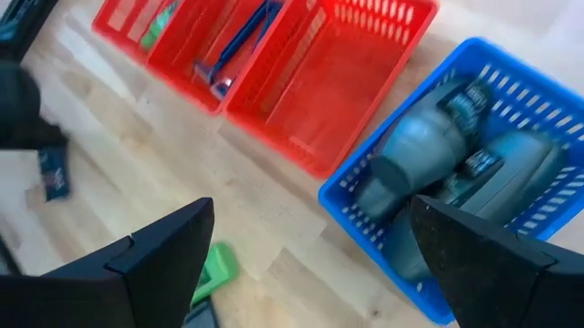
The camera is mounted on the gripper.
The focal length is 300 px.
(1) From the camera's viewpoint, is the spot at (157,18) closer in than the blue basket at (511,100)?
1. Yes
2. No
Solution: 2
